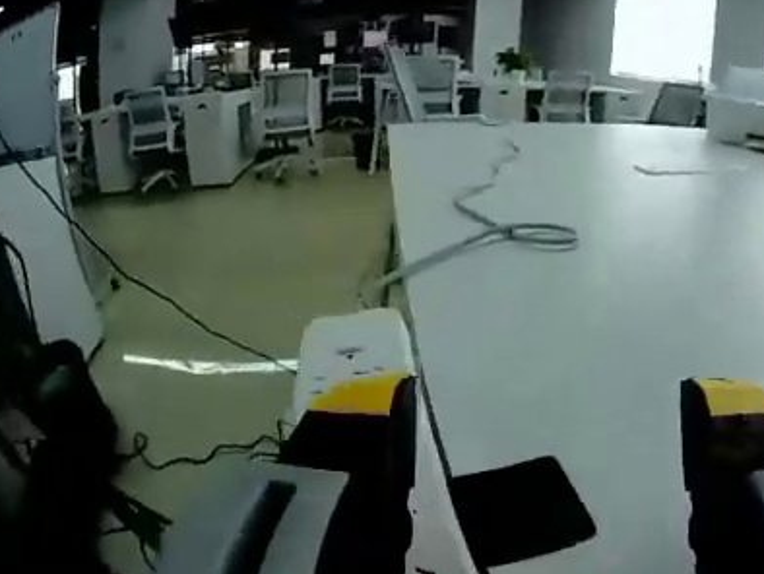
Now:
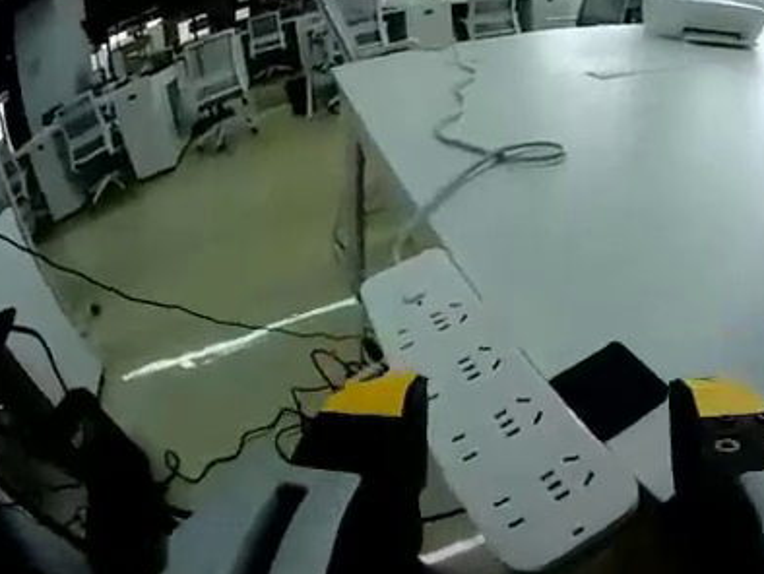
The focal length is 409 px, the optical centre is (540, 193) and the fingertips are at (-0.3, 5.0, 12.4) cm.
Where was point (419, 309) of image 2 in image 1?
[347, 362]
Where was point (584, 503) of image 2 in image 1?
out of view
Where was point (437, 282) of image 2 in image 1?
[377, 341]
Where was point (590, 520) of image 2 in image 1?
out of view
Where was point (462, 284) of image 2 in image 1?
[405, 351]
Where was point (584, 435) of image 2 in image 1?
[456, 550]
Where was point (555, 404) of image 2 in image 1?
[438, 506]
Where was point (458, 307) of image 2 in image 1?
[386, 372]
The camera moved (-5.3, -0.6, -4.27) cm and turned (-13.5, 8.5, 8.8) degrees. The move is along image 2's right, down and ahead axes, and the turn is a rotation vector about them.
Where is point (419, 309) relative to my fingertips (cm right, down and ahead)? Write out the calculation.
Same point in image 1: (347, 362)
Lens distortion: too large to triangulate
Depth by eye ≈ 25.4 cm
Right of the camera ≈ -8.0 cm
Down from the camera ≈ 7.6 cm
From the fingertips = (right, down, depth) - fingertips = (-8.0, 7.6, 25.4) - (-0.3, 5.0, 12.4) = (-7.7, 2.6, 13.0) cm
Between the fingers? no
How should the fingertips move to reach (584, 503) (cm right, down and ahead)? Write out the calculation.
Same point in image 1: out of view, so can't triangulate
Depth by eye ≈ 14.4 cm
Right of the camera ≈ 2.0 cm
Down from the camera ≈ 13.9 cm
From the fingertips = (right, down, depth) - fingertips = (2.0, 13.9, 14.4) - (-0.3, 5.0, 12.4) = (2.3, 8.9, 2.0) cm
Between the fingers? no
